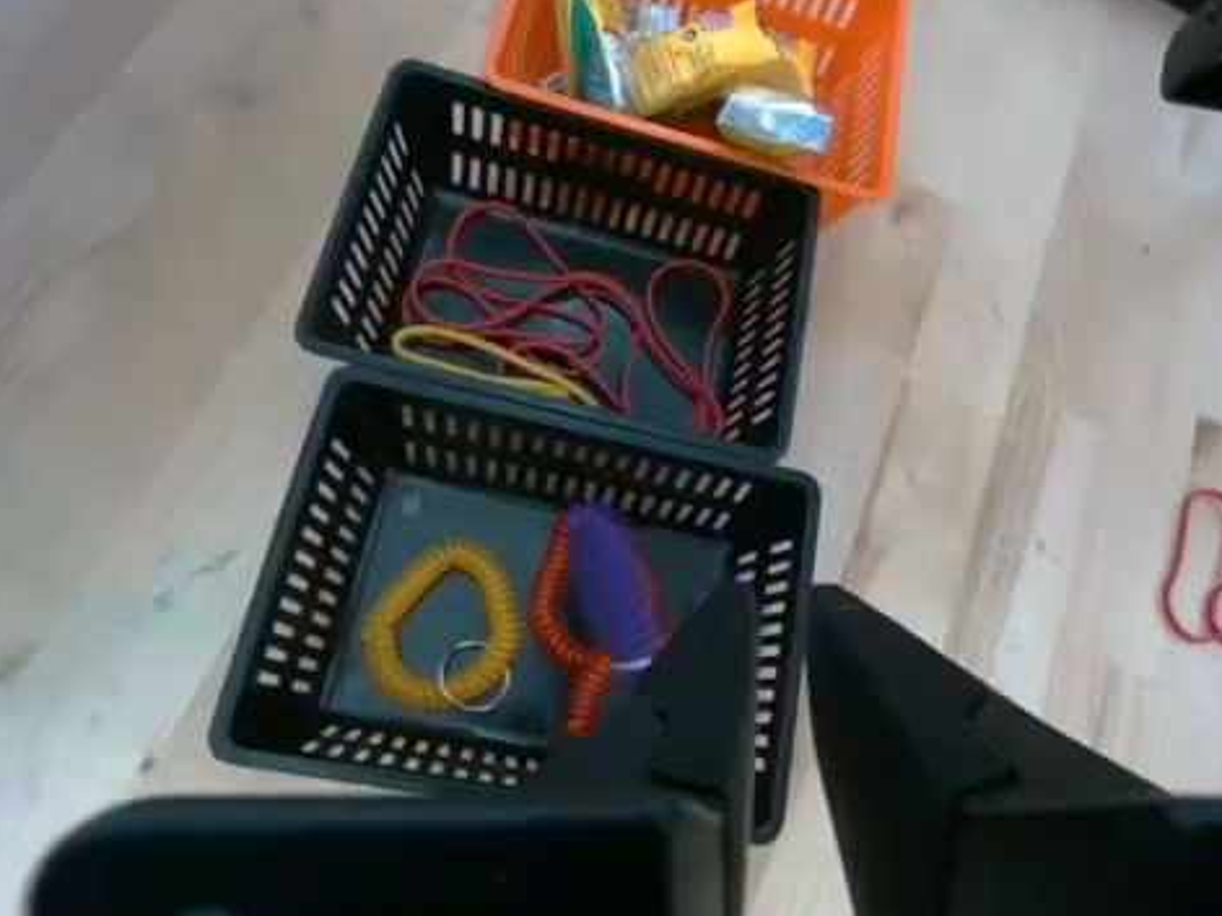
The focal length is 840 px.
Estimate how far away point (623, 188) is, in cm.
31.8
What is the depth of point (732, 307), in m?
0.342
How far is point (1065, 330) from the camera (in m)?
0.385
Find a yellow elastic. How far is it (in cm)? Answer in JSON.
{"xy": [408, 336], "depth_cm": 30.1}
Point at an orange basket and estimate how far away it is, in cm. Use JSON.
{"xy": [862, 107], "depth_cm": 33.9}
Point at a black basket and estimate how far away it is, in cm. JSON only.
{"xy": [631, 201], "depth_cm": 32.3}
